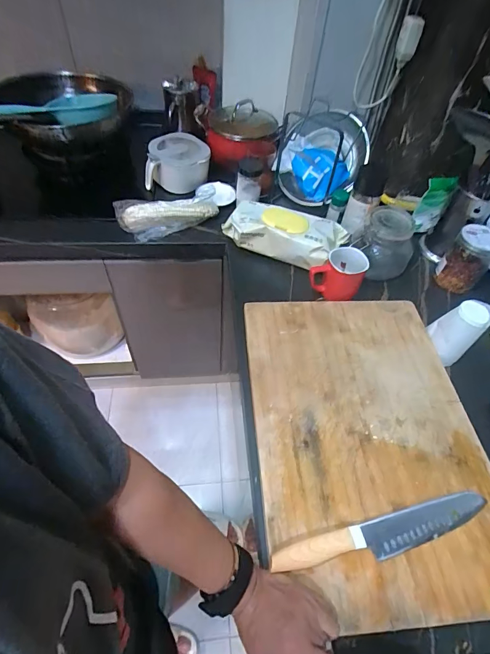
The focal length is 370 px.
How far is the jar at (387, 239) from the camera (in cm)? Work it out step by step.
Edge pixels: (383, 205), (383, 281)
Physical size parallel to the image plane ≈ 15.5 cm
Size in pixels = 281 - 205 = 76 px
Distance = focal length * physical size / size in pixels = 370 * 15.5 / 76 = 75.5 cm
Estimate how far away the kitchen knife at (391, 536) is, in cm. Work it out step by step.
Edge pixels: (271, 571), (485, 506)
Physical size parallel to the image plane ≈ 28.0 cm
Size in pixels = sqrt((485 - 271)^2 + (571 - 506)^2) = 224 px
Distance = focal length * physical size / size in pixels = 370 * 28.0 / 224 = 46.2 cm
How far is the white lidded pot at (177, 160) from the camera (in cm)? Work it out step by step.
Edge pixels: (146, 163), (209, 163)
Physical size parallel to the image plane ≈ 16.2 cm
Size in pixels = 209 - 146 = 63 px
Distance = focal length * physical size / size in pixels = 370 * 16.2 / 63 = 95.1 cm
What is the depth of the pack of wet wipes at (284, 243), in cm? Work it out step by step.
Edge pixels: (231, 213), (341, 245)
Physical size parallel to the image plane ≈ 24.5 cm
Size in pixels = sqrt((341 - 231)^2 + (245 - 213)^2) = 115 px
Distance = focal length * physical size / size in pixels = 370 * 24.5 / 115 = 78.8 cm
